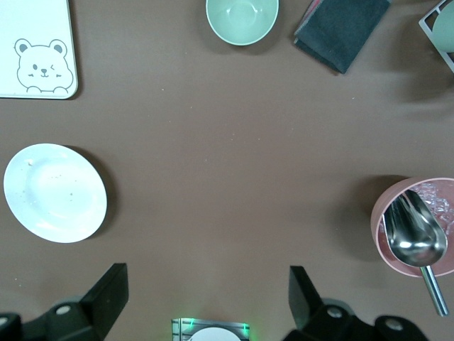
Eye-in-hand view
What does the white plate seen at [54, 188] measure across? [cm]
around 22.4 cm

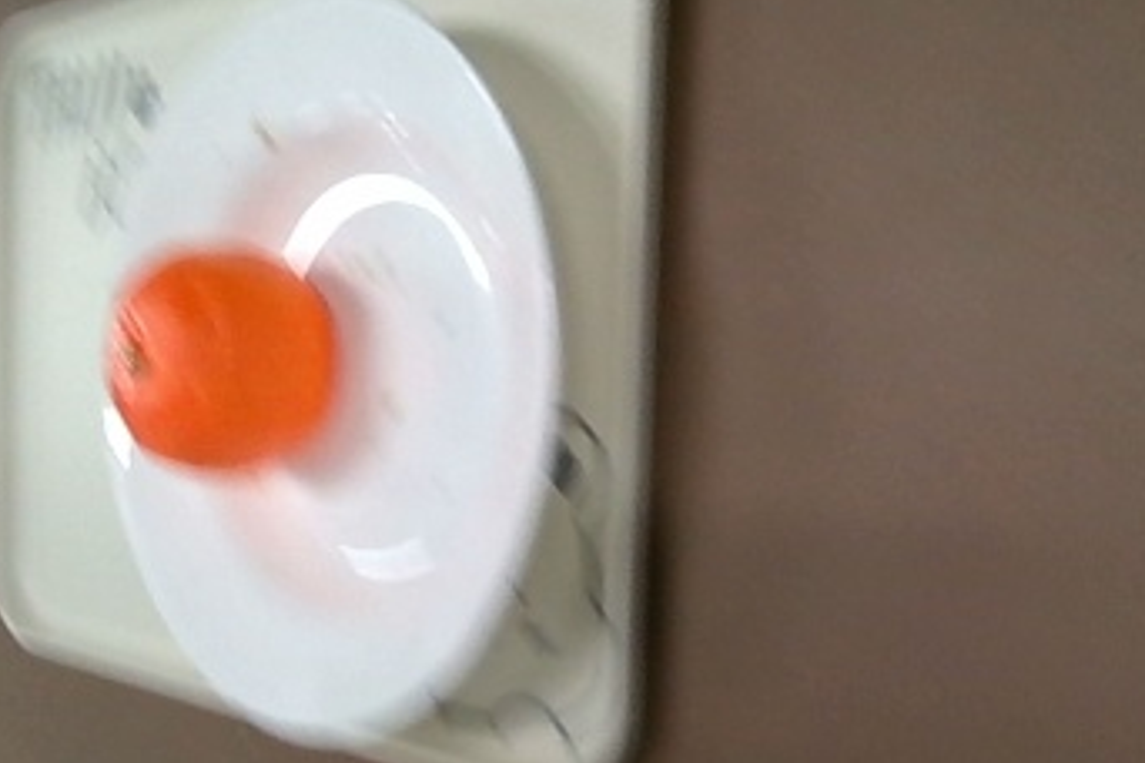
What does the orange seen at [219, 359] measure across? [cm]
around 7.0 cm

